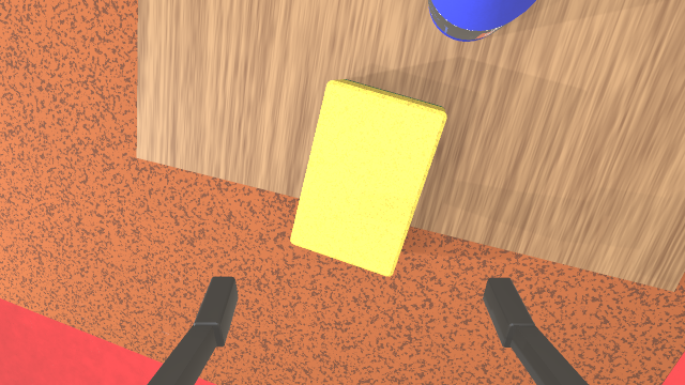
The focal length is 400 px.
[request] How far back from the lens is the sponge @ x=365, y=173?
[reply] 229 millimeters.
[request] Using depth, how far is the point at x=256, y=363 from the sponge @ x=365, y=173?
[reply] 208 millimeters.
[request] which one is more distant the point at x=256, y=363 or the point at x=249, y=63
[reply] The point at x=256, y=363.
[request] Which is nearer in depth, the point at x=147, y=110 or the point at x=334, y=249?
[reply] The point at x=334, y=249.
